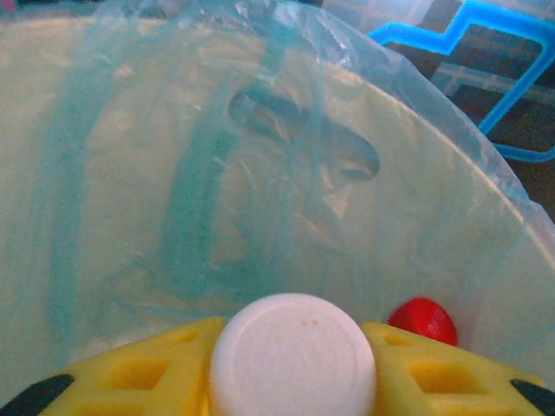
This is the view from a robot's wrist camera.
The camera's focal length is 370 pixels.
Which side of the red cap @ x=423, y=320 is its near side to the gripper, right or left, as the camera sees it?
left
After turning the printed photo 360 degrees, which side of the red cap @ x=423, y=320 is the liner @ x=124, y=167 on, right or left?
left
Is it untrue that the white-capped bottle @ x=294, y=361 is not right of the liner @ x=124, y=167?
yes
